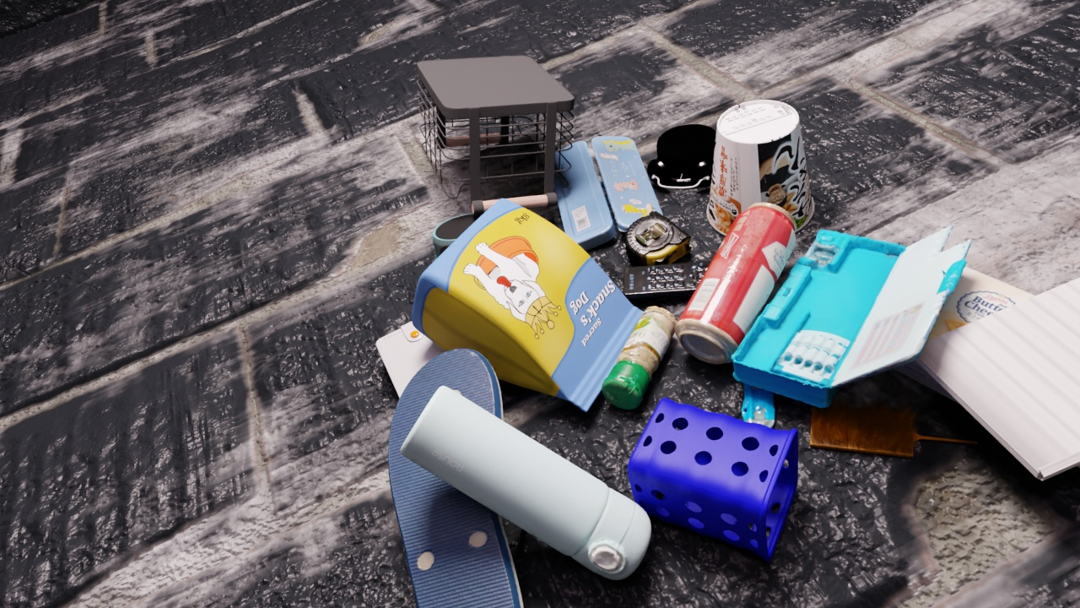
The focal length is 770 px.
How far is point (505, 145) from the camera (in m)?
0.95
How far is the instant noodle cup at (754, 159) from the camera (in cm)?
88.1
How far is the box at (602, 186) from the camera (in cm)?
99.7
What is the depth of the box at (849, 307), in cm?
72.4
